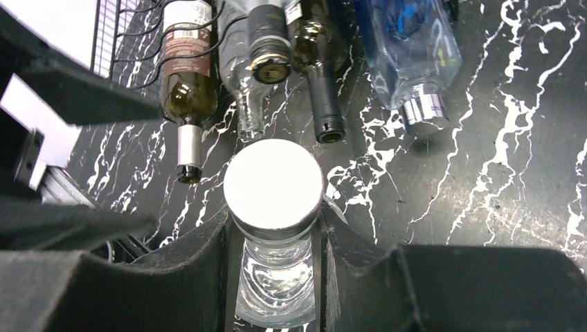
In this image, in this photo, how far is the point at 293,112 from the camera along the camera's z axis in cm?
37.1

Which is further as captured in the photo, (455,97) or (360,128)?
(360,128)

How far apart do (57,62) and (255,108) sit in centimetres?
18.4

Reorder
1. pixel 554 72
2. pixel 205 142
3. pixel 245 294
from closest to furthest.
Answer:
pixel 245 294 < pixel 554 72 < pixel 205 142

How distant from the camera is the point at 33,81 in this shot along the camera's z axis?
0.642 ft

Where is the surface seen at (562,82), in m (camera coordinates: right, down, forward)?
(0.223, -0.072, 0.247)

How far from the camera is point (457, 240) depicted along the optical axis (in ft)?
0.84

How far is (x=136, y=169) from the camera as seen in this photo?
0.50 metres

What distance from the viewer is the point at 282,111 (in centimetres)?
38.0

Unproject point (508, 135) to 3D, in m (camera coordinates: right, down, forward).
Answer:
(0.185, -0.029, 0.257)

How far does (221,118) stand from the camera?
429mm

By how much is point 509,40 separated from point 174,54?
0.37 m

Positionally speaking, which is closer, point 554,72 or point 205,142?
point 554,72

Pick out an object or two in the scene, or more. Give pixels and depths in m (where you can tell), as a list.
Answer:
- white cap (273, 181): 0.098 m
- black wire wine rack (134, 48)

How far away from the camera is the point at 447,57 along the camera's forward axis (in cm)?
23.0

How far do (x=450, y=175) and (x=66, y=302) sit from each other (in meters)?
0.29

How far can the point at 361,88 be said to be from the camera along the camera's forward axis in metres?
0.34

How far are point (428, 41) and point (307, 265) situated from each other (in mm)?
194
